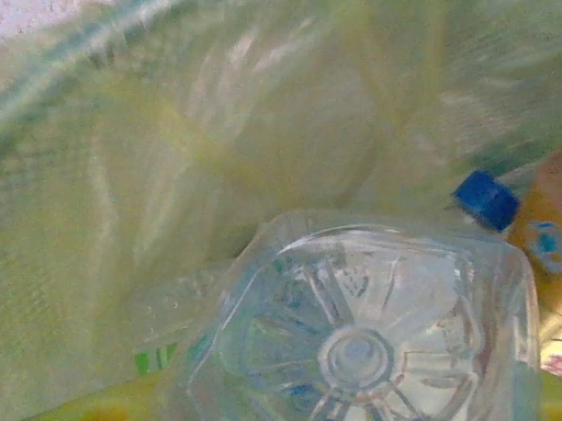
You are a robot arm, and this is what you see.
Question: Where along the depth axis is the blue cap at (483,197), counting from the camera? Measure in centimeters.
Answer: Roughly 20.3 cm from the viewpoint.

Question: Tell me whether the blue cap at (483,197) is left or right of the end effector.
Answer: Pretty sure it's right.

